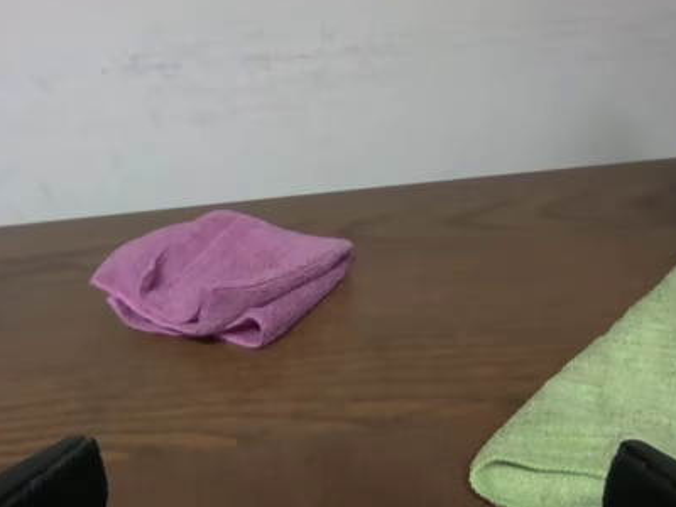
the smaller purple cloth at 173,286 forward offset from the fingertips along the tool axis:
12.3 inches
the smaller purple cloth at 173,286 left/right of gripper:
left
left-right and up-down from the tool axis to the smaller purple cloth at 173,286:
5.5 inches to the left, 5.1 inches down
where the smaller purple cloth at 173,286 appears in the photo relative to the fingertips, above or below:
above
